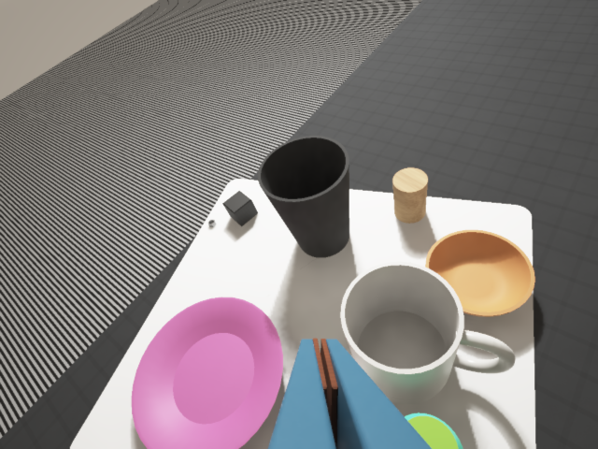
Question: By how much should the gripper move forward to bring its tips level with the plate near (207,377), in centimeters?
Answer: 21.8

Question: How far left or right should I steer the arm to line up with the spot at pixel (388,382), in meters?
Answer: 0.059 right

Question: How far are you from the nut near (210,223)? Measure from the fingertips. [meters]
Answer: 0.378

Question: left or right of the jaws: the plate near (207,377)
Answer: left

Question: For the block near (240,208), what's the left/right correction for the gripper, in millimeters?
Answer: 70 left

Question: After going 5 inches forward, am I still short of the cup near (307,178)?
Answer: yes

